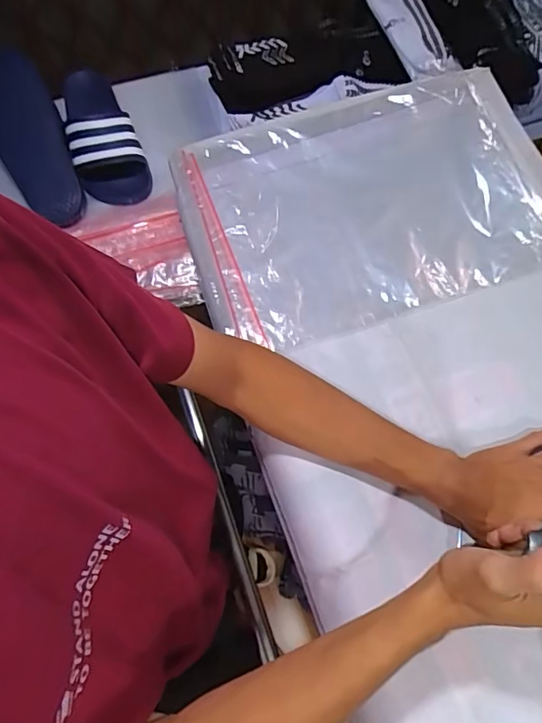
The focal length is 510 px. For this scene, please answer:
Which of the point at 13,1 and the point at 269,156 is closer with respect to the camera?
the point at 269,156

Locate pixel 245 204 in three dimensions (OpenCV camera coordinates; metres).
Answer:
(-0.031, -0.195, 0.629)

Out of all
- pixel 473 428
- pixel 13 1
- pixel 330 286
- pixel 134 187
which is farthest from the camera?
pixel 13 1

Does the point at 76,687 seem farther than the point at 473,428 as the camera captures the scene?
No

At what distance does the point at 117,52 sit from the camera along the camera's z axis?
1.606 metres

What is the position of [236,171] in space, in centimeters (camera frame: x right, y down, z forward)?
(-4.4, -24.1, 64.2)

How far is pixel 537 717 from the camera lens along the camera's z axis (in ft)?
1.456

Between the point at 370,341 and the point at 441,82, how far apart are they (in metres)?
0.372

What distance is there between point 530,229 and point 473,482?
326mm

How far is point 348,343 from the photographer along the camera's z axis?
1.874 feet

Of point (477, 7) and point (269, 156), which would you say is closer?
point (269, 156)

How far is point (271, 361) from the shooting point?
493 millimetres

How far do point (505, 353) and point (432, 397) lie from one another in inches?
4.00

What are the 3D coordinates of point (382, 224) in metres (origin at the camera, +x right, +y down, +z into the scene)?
(0.140, -0.171, 0.631)

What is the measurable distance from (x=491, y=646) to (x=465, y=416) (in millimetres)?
222

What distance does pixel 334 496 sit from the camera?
0.505 metres

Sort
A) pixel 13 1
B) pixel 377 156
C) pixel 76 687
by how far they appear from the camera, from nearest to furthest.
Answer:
1. pixel 76 687
2. pixel 377 156
3. pixel 13 1

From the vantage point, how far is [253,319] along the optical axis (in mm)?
567

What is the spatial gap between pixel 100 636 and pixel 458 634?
13.76 inches

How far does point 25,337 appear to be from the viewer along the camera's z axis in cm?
26.6

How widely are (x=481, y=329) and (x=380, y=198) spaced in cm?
20.9

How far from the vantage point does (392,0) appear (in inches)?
30.18

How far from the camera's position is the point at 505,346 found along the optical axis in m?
0.573
